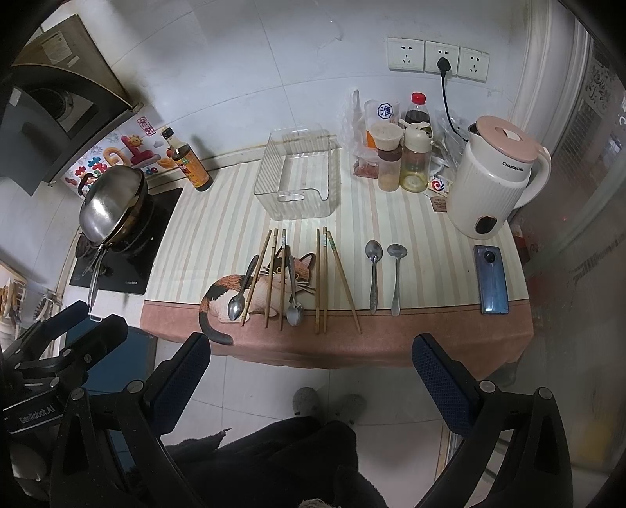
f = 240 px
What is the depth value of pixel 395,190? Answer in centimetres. 56.3 cm
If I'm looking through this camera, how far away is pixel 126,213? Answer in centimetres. 54.7 cm
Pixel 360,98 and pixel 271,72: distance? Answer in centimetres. 23.6 cm
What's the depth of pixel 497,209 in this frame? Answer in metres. 0.360 m
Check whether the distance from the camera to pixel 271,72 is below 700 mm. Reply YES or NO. YES
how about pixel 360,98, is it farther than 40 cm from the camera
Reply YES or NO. YES
